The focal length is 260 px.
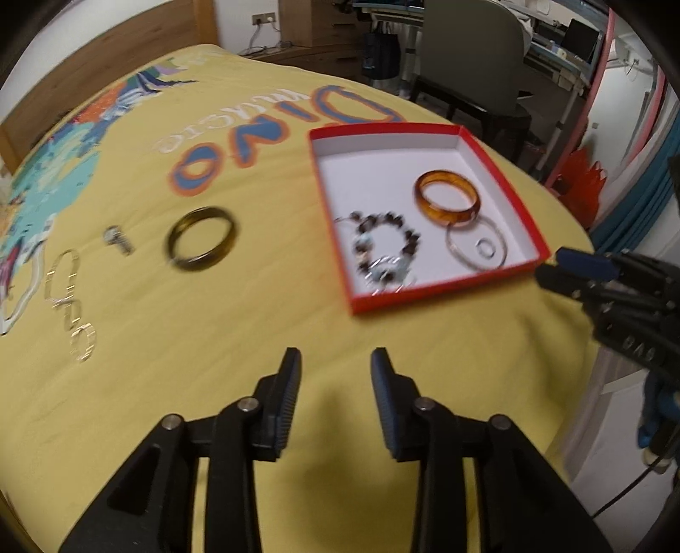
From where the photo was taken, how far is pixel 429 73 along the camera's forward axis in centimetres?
70.7

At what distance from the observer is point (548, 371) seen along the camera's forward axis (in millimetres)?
168

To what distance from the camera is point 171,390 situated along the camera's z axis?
0.534 feet

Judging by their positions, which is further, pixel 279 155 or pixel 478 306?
pixel 279 155

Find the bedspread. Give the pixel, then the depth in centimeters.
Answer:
(254, 323), 19.2 centimeters

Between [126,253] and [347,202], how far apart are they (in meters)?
0.250

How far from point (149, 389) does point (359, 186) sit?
27.8 centimetres

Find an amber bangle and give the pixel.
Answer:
(446, 202)

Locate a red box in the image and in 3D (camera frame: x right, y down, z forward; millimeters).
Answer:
(442, 287), at (78, 0, 184)

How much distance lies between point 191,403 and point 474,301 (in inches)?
9.44

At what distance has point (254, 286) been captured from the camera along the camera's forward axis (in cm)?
20.7

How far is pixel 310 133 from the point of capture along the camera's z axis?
252mm

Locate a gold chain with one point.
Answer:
(70, 306)

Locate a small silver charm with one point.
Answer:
(116, 238)

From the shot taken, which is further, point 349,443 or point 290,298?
point 290,298

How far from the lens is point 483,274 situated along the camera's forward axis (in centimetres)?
17.9

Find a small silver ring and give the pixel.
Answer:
(485, 248)

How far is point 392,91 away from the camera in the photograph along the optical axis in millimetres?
1450

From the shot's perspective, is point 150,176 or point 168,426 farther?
point 150,176

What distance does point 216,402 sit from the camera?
0.530 feet

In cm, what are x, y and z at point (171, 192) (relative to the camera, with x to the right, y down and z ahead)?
(-20.3, -11.7, 25.9)

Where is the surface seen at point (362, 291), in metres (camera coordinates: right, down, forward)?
(0.020, 0.003, 0.208)

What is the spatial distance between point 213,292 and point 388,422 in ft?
0.587
